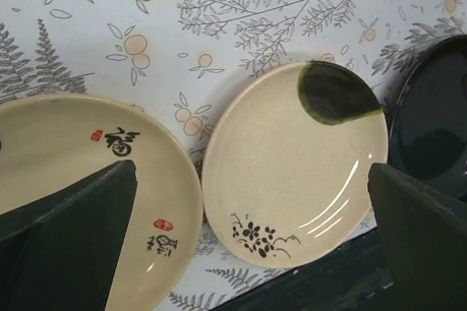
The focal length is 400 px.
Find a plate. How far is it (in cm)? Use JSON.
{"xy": [294, 147], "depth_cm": 28.9}
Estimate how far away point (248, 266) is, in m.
0.299
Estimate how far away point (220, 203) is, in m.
0.264
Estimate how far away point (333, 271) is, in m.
0.342
